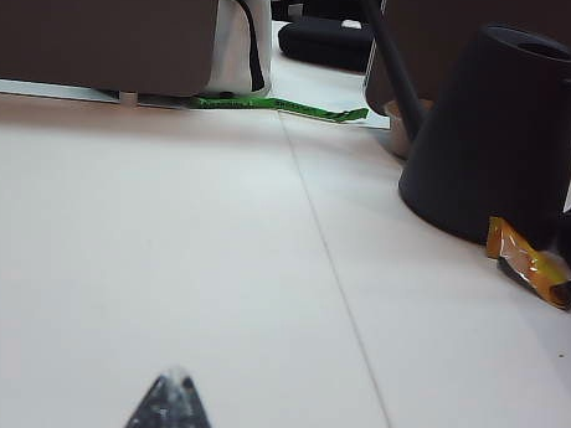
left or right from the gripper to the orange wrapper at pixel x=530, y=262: right
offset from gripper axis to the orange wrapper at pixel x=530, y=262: 246 millimetres right and 227 millimetres down
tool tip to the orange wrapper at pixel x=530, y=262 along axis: 287 millimetres
